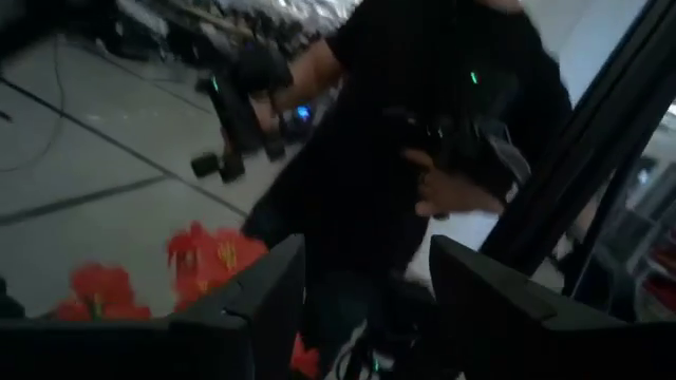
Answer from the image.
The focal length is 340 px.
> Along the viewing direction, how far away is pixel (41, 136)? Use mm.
2308
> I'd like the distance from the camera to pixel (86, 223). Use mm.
1797
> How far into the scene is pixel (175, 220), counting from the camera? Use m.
2.128
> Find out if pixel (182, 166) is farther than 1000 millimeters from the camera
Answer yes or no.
Yes
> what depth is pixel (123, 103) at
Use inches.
131.2
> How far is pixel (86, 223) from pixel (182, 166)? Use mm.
1014
